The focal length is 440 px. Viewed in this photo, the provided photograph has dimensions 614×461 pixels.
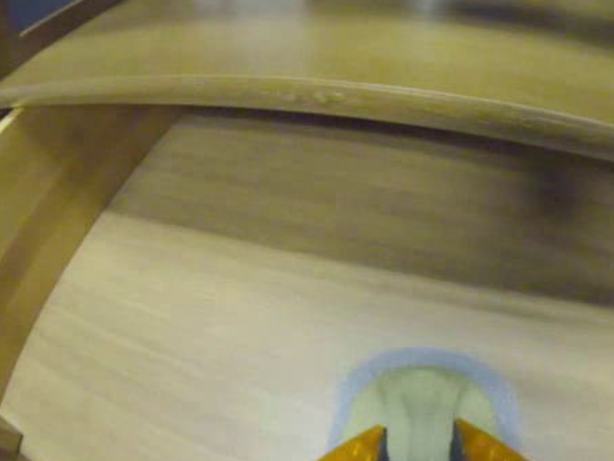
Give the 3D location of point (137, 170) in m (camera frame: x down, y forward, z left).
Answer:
(-0.049, 0.300, 0.125)

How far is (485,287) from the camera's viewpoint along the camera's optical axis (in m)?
0.190

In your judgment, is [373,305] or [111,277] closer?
[373,305]

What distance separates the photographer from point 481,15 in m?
0.147

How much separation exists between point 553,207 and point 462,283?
3.06 inches

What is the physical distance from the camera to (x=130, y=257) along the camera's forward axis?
247mm

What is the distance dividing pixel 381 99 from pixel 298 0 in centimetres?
10.8

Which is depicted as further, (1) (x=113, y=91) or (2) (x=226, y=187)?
(2) (x=226, y=187)

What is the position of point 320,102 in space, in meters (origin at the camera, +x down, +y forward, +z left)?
(-0.042, 0.123, -0.002)

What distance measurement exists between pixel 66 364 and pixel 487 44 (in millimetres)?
259

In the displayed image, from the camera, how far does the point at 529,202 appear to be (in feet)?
0.719

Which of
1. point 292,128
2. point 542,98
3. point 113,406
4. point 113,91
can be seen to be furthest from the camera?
point 292,128

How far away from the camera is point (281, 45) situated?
142mm

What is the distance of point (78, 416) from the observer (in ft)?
0.602

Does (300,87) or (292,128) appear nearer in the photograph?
(300,87)

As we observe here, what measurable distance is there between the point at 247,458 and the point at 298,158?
19.7 centimetres

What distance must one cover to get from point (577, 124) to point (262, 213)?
0.591ft

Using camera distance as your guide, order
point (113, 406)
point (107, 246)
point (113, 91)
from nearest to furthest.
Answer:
point (113, 91), point (113, 406), point (107, 246)

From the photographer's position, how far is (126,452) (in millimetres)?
168

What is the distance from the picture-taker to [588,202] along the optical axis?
21.2 centimetres

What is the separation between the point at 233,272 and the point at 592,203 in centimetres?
20.2

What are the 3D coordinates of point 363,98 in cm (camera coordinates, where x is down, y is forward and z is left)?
(-4.2, 11.7, -1.4)

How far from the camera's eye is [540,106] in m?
0.100
